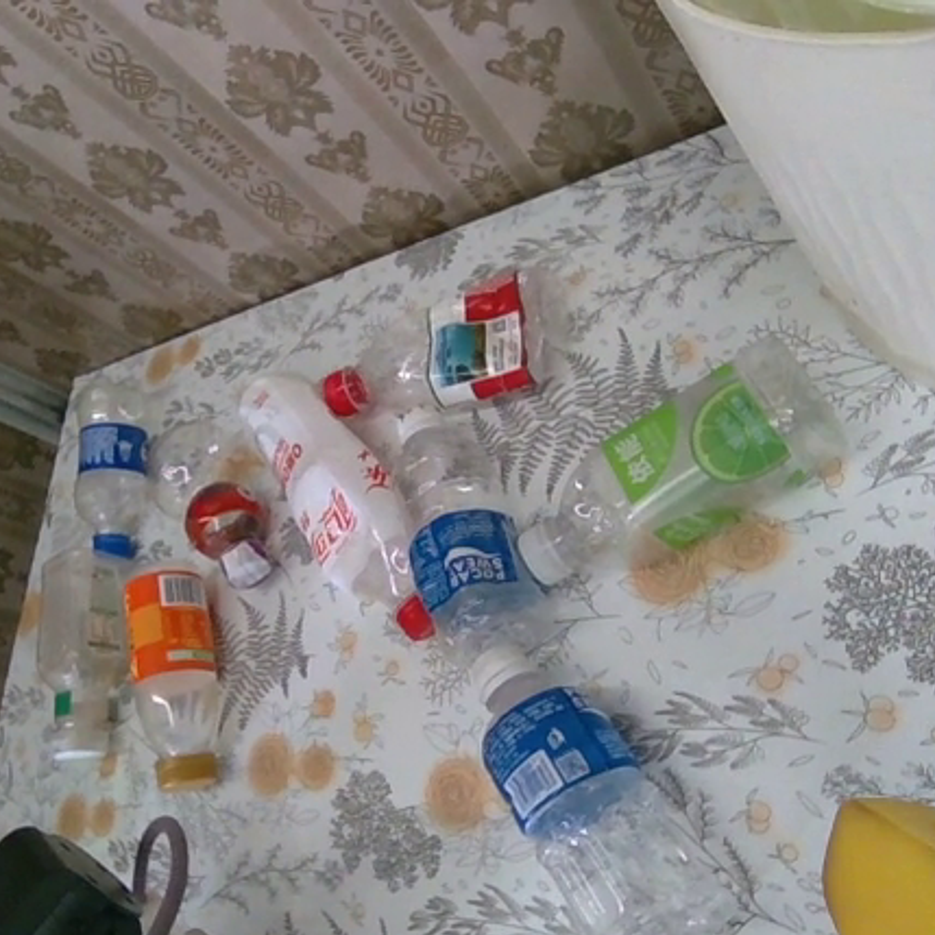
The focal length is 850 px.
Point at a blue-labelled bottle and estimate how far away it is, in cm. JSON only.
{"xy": [641, 894], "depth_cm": 40.1}
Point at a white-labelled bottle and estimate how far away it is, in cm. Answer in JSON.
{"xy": [347, 506], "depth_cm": 53.5}
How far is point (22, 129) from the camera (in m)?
0.568
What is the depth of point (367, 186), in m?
0.596
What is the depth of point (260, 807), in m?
0.558
